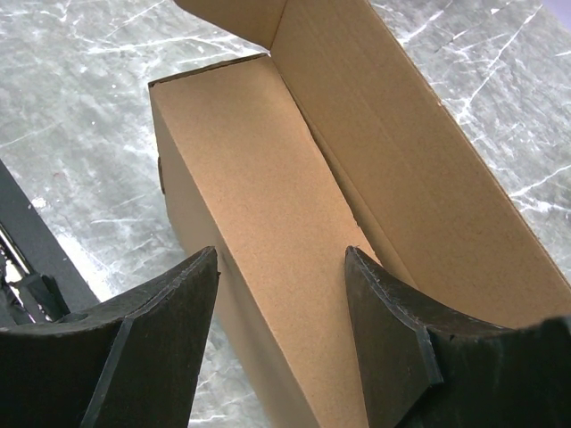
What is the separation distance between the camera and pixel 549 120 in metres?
0.45

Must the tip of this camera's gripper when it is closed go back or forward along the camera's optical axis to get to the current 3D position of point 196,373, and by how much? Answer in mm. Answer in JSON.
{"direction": "back", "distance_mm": 32}

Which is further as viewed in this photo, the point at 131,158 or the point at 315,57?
the point at 131,158

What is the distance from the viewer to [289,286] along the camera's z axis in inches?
5.45

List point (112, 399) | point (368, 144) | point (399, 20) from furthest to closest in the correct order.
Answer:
point (399, 20)
point (368, 144)
point (112, 399)

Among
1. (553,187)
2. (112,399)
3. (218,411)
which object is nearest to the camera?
(112,399)

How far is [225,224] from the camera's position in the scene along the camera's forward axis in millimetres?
139

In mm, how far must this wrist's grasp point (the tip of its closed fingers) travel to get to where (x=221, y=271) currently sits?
36

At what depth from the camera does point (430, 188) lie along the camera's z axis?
0.395 ft

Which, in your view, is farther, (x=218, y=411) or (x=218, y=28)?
(x=218, y=28)

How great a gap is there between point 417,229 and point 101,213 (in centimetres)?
27.8

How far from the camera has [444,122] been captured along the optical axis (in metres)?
0.10

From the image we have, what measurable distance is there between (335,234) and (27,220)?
0.28m

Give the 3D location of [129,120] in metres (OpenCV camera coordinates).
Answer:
(-0.158, -0.089, 0.339)

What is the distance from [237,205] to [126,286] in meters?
0.20

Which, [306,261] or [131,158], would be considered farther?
[131,158]

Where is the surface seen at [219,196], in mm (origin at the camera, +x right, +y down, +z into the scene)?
(-29, -6, 142)

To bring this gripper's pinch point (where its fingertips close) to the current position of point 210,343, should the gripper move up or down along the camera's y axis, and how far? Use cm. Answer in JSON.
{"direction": "down", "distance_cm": 9.2}

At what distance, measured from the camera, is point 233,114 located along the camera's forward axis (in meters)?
0.16

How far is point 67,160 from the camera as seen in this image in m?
0.32

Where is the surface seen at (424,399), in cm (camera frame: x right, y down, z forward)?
(2.4, 3.4, 6.3)

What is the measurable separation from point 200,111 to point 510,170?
400 millimetres

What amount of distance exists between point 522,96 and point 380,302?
494 mm

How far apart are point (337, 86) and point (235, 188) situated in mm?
58

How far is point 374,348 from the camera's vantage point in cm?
9.6

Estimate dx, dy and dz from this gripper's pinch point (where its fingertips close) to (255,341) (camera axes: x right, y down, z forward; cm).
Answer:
(-1.3, 4.5, 2.1)

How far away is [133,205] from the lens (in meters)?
0.32
